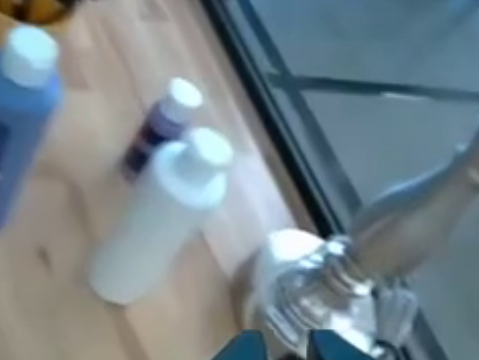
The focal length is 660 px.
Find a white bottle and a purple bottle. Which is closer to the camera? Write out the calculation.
White bottle: pixel (181, 188), depth ≈ 40.1 cm
Purple bottle: pixel (167, 121), depth ≈ 51.3 cm
Comparison: 40.1 < 51.3
Answer: white bottle
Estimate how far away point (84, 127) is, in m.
0.575
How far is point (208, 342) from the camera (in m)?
0.519
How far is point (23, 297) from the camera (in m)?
0.463
